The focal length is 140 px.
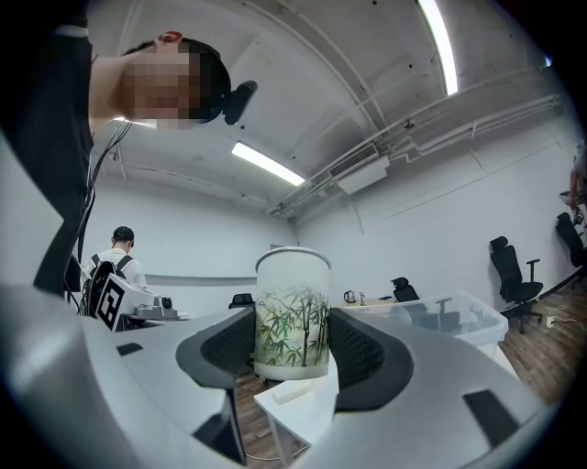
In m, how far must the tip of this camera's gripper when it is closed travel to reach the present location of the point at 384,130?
2.336

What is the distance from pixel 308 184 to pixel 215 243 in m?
2.098

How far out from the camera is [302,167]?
2.579m

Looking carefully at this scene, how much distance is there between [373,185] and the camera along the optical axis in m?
2.461

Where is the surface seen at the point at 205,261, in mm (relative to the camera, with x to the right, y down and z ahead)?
(-1432, 394, 2079)

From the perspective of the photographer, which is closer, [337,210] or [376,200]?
[376,200]

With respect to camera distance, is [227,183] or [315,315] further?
[227,183]

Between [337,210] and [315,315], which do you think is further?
[337,210]

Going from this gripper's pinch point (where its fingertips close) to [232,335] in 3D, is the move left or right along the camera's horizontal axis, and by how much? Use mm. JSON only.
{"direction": "left", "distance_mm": 26}

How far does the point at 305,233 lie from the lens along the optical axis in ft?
11.735

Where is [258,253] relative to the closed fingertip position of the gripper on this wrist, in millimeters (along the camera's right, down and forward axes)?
(-704, 270, 2737)

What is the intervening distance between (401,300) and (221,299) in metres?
2.693

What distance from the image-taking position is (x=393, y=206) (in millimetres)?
2170

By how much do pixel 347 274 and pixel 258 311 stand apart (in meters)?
2.845

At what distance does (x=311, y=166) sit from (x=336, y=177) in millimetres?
633

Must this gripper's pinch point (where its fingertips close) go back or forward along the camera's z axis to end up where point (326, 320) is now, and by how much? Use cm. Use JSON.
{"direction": "back", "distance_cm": 2.0}

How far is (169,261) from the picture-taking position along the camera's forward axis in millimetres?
1677

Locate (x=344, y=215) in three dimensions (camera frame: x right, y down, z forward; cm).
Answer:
(112.3, -47.7, 286.7)

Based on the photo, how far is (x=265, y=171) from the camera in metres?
2.448

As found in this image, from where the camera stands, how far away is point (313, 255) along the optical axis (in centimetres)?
9.7

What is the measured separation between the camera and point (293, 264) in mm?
91

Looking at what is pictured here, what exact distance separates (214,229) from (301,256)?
8.705 feet

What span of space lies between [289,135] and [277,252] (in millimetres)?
2462

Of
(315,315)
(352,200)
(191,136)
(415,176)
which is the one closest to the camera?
(315,315)

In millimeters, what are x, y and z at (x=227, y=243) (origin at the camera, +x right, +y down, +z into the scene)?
(-1193, 100, 2444)

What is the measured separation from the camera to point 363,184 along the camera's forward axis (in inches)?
93.33

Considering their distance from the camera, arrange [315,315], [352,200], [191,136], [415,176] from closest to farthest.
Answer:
[315,315] < [191,136] < [415,176] < [352,200]
